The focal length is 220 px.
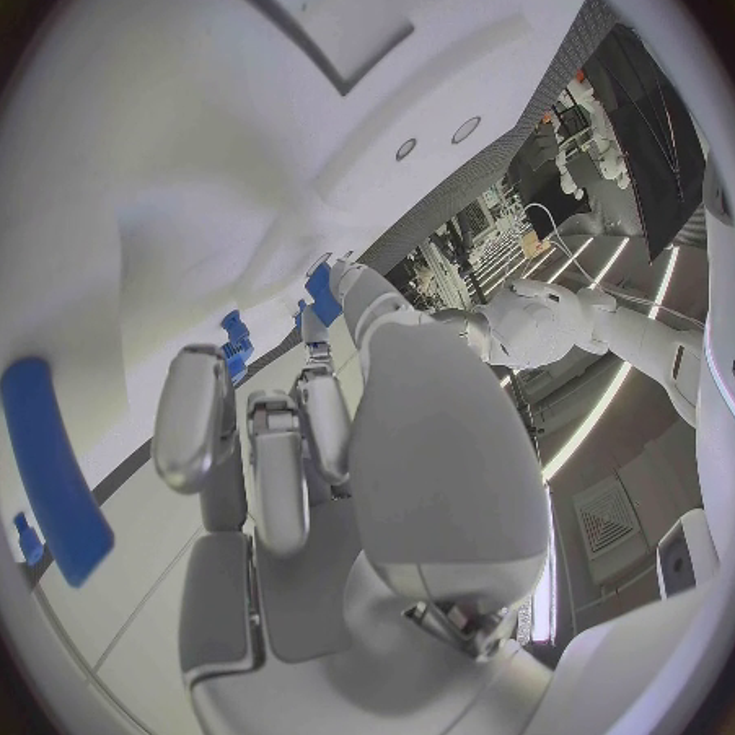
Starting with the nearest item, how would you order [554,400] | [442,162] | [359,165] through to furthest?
1. [359,165]
2. [442,162]
3. [554,400]

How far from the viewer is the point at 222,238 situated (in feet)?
0.226

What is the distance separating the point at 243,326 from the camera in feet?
0.424

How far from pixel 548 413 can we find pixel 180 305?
386.8 cm

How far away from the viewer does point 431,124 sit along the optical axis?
79 mm

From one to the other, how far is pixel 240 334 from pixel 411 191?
0.508 feet

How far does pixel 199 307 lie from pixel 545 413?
12.751ft

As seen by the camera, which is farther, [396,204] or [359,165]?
[396,204]

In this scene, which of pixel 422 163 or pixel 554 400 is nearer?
pixel 422 163

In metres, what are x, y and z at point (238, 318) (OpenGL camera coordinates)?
(-0.084, 0.025, -0.129)

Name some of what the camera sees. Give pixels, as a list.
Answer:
- long blue bar (57, 465)

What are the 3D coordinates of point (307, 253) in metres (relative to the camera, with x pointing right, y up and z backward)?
(-0.038, 0.057, -0.129)

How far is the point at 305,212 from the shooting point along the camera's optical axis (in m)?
0.094

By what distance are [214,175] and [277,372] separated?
1.101 metres

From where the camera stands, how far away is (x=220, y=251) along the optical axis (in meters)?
0.074

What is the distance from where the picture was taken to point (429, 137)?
3.53 inches

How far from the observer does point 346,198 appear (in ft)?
0.331

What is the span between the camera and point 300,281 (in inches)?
6.38
